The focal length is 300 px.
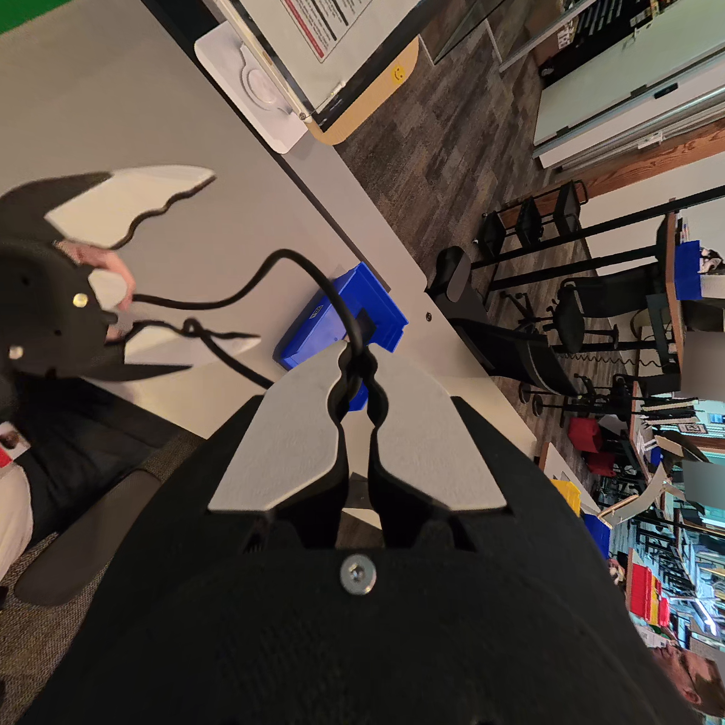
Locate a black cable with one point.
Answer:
(296, 257)

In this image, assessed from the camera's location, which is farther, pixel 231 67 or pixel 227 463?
pixel 231 67

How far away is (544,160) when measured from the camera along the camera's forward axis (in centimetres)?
354.5

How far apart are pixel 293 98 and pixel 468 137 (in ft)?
9.081

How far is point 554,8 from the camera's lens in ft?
11.116

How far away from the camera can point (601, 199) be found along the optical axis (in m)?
4.108

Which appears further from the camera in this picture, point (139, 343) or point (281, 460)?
point (139, 343)

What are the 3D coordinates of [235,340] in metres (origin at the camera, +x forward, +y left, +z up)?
(0.237, 0.099, 0.018)

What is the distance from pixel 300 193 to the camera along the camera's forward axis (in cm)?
72.8

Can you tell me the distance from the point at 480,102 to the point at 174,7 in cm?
322.3

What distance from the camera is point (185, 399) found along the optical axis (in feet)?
1.832

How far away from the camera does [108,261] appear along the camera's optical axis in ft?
0.695

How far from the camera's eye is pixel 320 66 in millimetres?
526

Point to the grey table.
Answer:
(118, 98)

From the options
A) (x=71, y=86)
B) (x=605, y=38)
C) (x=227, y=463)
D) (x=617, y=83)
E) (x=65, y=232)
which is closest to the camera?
(x=227, y=463)

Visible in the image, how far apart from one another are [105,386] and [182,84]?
0.568 m

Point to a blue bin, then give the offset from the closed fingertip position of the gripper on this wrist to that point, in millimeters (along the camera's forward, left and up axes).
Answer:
(369, 298), offset (648, -19, 160)

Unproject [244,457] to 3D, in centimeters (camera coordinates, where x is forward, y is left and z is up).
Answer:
(7.5, 2.9, -2.3)

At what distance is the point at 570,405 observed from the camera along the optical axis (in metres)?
3.795

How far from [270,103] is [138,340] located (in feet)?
2.386
